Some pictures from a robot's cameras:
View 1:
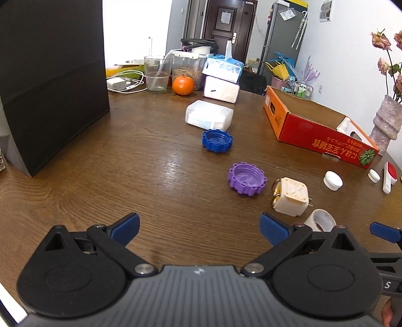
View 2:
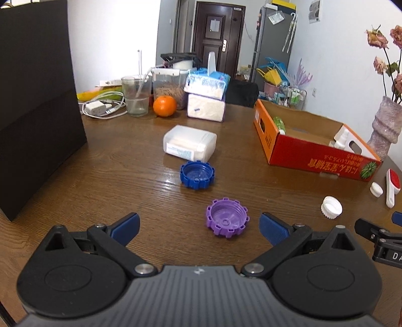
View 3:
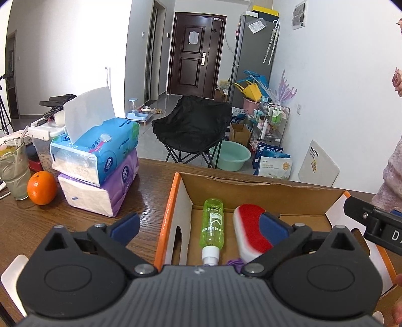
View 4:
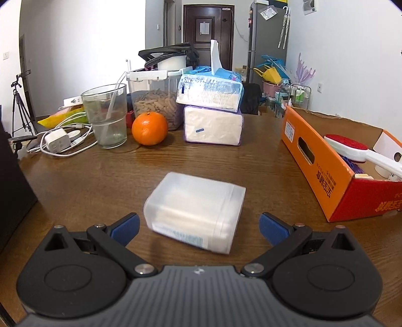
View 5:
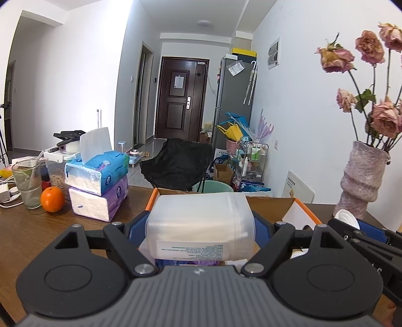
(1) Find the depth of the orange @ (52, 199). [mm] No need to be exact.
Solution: 322
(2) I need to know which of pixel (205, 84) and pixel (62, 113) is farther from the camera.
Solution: pixel (205, 84)
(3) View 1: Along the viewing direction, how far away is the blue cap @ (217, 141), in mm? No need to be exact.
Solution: 336
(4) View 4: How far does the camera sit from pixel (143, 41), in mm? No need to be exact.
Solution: 1993
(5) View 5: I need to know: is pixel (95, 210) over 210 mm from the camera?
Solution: yes
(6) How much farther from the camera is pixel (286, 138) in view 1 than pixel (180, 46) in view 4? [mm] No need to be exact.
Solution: 79
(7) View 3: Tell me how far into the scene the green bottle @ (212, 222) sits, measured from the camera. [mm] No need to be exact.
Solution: 257
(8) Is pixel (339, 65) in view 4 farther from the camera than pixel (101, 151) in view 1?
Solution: yes
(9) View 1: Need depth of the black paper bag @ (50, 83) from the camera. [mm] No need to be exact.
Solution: 208
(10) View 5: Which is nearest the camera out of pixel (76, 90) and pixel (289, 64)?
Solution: pixel (289, 64)
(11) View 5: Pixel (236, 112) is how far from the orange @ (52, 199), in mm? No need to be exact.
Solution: 2840
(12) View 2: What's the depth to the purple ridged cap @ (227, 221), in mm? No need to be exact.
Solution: 231
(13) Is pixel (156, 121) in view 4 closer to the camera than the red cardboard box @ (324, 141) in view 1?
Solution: yes
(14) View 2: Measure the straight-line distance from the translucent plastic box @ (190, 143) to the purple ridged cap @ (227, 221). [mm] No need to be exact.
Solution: 156
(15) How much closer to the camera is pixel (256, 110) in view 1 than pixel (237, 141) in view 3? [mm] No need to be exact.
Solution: 1533
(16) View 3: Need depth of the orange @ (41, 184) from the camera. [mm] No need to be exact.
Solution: 241
